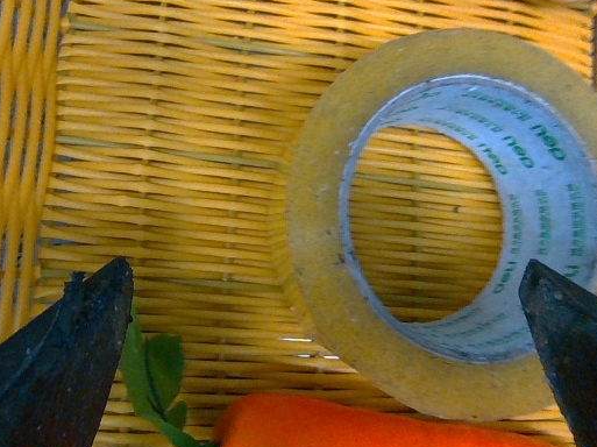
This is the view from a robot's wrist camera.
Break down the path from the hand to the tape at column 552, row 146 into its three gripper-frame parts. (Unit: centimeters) right: 7.6; up: 0.7; forward: 5.3
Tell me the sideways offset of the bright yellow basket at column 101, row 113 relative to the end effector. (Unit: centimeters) left: 7.4
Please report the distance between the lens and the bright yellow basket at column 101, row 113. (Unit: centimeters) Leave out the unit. 16.7
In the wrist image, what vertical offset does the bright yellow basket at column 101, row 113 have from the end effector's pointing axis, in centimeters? up: 0.8
